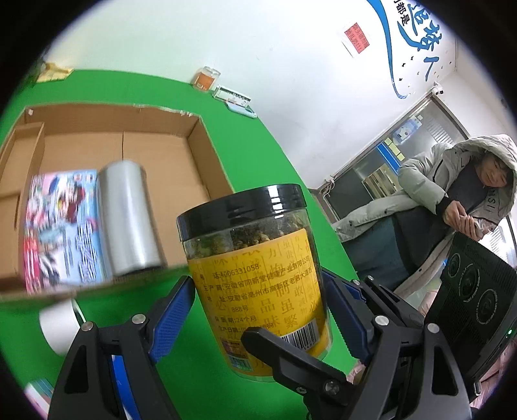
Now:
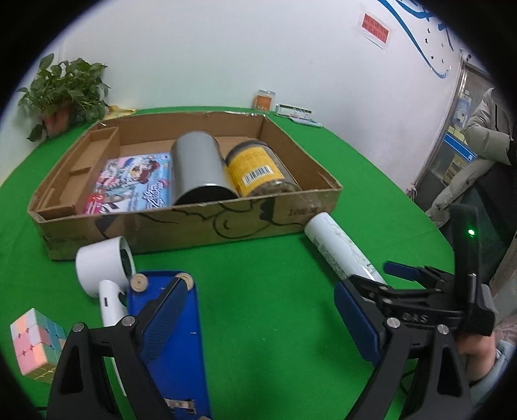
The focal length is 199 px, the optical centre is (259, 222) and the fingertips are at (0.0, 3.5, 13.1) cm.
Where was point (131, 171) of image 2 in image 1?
[58, 202]
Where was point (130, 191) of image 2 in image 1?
[61, 236]
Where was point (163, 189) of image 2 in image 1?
[93, 235]
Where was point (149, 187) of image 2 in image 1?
[79, 230]
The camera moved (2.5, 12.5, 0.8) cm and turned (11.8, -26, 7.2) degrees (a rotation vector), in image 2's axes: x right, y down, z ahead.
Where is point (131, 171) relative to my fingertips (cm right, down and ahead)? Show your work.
Match in image 1: (58, 202)
Lens distortion: too large to triangulate
Depth ≈ 25.4 cm
Right of the camera ≈ -19.6 cm
Down from the camera ≈ -7.9 cm
From the fingertips = (right, down, depth) - fingertips = (-19.6, -7.9, 25.4) - (0.0, 3.5, 13.1) = (-19.6, -11.4, 12.3) cm
Between the fingers? no
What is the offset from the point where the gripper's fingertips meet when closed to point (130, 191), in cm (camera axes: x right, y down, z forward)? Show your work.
Match in image 1: (61, 236)
Lens distortion: too large to triangulate
Depth ≈ 22.5 cm
Right of the camera ≈ -17.4 cm
Down from the camera ≈ -4.1 cm
From the fingertips = (right, down, depth) - fingertips = (-17.4, -4.1, 22.5) - (0.0, 3.5, 13.1) = (-17.4, -7.6, 9.4) cm
Between the fingers? no
